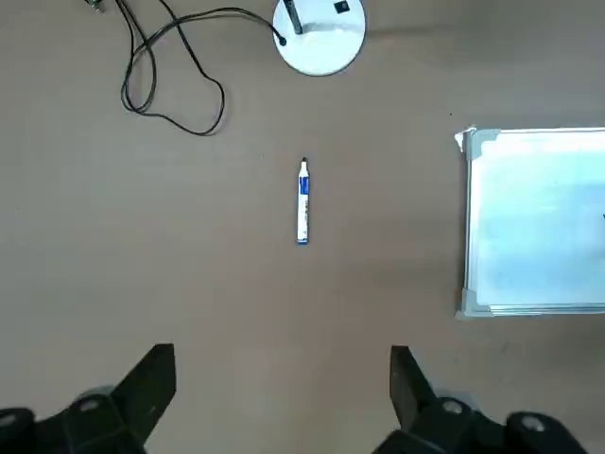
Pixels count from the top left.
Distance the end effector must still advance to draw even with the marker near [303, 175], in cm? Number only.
43.7
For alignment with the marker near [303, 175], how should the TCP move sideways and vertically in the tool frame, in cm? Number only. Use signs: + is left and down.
-0.1, -8.6
